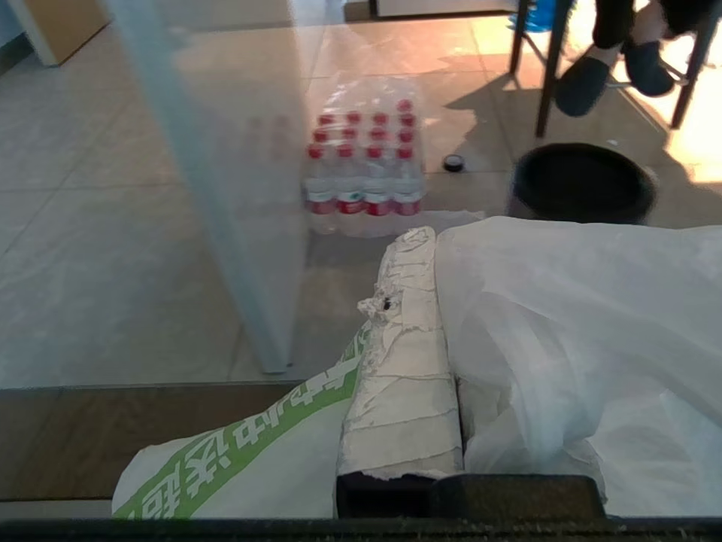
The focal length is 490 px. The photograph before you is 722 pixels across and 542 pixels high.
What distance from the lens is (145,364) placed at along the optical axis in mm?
936

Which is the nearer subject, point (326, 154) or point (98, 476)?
point (98, 476)

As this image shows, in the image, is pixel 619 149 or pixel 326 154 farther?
pixel 619 149

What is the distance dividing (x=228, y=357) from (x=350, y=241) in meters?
0.37

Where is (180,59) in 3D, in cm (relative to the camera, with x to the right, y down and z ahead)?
(-18.0, -21.2, 50.2)

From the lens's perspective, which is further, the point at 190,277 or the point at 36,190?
the point at 36,190

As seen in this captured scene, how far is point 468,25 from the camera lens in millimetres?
1985

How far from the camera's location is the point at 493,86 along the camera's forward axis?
5.248 ft

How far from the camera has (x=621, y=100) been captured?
4.791 ft

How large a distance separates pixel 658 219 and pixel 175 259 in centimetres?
111.5

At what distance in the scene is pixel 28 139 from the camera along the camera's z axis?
1.59 metres

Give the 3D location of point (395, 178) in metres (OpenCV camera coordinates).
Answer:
(0.072, -0.193, 1.014)

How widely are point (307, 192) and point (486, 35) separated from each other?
130.2 cm

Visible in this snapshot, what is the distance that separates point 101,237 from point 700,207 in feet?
4.71

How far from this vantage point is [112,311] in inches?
40.96

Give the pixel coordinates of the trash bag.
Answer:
(627, 332)

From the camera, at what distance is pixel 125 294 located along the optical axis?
3.509 feet

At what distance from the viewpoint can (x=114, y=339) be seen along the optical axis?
3.227ft
